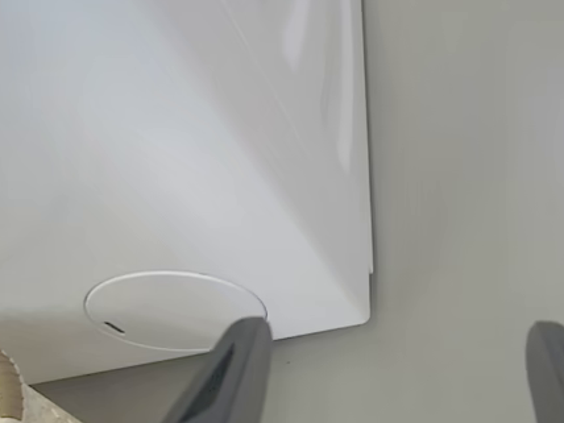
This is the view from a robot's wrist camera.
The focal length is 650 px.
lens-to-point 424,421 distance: 0.379 m
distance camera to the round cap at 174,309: 0.402 m
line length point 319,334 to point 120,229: 0.172 m
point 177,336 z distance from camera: 0.435 m
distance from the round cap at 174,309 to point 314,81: 0.163 m
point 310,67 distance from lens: 0.393 m
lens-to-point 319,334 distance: 0.447 m
